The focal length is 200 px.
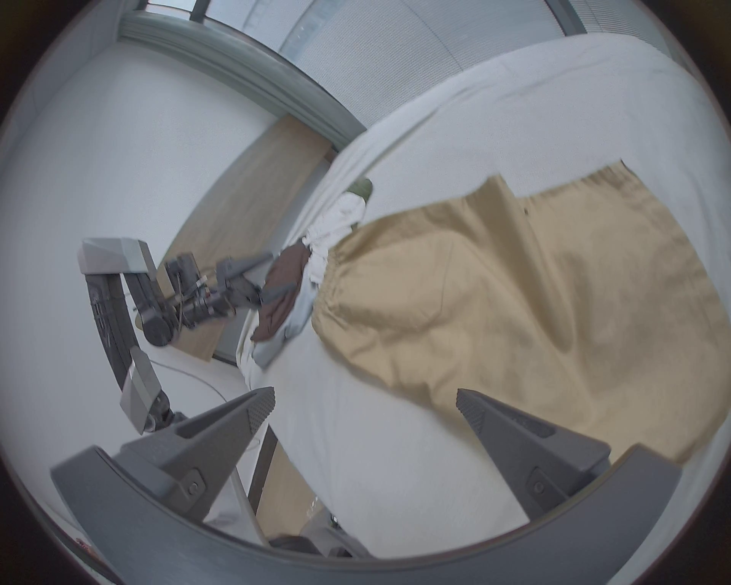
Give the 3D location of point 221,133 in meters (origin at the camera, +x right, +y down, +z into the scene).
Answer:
(-0.820, -0.910, 0.770)

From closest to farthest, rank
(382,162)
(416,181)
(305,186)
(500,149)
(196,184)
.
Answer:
1. (500,149)
2. (416,181)
3. (382,162)
4. (196,184)
5. (305,186)

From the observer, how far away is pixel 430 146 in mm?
369

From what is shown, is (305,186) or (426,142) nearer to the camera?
(426,142)

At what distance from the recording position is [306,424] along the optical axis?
27.4cm

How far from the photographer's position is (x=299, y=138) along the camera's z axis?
102.5 cm

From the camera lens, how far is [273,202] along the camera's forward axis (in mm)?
941

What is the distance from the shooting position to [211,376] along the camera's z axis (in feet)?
2.41

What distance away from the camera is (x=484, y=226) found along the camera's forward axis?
180 millimetres

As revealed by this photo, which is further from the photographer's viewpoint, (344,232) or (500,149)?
(344,232)

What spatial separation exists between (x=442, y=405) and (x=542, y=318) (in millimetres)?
103

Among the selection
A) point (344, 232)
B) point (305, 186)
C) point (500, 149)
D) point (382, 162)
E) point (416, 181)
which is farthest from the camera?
point (305, 186)

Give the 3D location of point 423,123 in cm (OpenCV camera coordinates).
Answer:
(17.5, -50.4, 45.8)

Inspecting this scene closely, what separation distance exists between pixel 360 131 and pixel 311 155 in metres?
0.35

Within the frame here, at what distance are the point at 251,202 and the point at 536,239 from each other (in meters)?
1.12

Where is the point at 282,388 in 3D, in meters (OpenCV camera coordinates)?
(-0.174, 0.201, 0.375)

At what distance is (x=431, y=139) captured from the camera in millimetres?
380

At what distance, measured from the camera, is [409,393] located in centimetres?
18.1

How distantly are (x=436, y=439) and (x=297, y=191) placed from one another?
3.995 feet

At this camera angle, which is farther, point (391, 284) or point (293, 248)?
point (293, 248)

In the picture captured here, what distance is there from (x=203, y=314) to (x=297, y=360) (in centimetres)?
19.6

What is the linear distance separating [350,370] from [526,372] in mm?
211

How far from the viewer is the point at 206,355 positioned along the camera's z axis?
0.72m
